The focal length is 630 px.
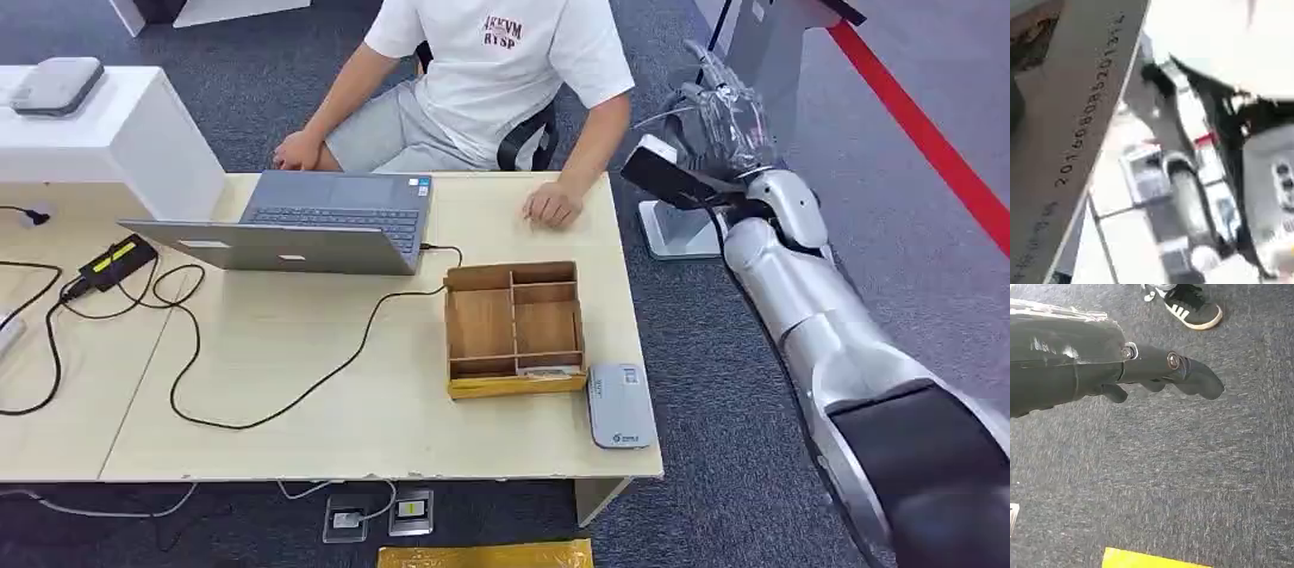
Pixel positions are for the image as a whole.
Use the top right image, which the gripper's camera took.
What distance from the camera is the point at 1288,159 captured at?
5.864ft

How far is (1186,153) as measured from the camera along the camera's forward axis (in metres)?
1.967

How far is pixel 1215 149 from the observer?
201.3 cm

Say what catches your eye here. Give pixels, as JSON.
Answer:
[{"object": "card", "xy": [1016, 159]}]

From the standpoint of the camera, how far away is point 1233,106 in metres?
2.020
